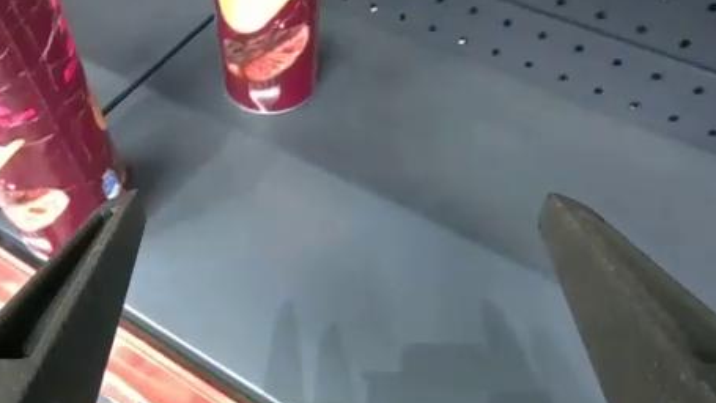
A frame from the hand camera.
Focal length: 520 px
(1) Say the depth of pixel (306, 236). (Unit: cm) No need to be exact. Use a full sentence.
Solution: Measured from the camera, pixel (306, 236) is 29cm away.
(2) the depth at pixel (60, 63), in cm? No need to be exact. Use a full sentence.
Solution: Measured from the camera, pixel (60, 63) is 18cm away.
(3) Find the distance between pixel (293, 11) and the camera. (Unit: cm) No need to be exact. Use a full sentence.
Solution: Pixel (293, 11) is at a depth of 28cm.
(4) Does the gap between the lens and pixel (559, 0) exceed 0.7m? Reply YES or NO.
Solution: NO
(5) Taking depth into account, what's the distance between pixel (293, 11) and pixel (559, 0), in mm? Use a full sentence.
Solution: The estimated distance from pixel (559, 0) to pixel (293, 11) is 174mm.
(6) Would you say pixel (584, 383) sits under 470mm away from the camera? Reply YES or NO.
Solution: YES
